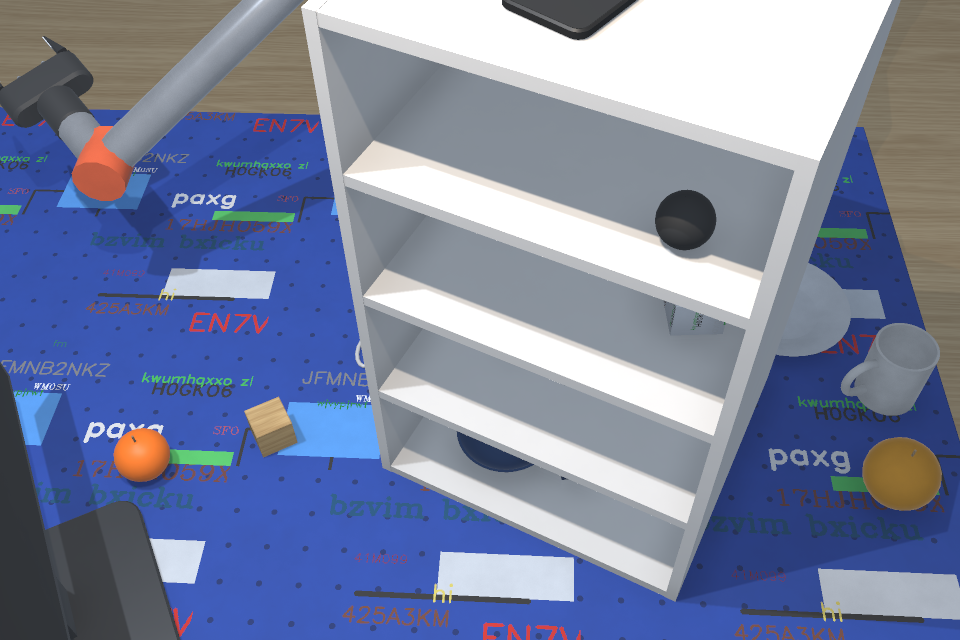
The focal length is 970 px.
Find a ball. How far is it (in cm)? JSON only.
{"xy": [685, 220], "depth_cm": 67.2}
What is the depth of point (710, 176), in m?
0.754
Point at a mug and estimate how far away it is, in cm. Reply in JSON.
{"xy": [889, 379], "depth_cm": 109.8}
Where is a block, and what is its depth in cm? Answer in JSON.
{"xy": [271, 426], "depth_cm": 109.4}
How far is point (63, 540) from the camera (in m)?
1.043
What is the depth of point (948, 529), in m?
1.046
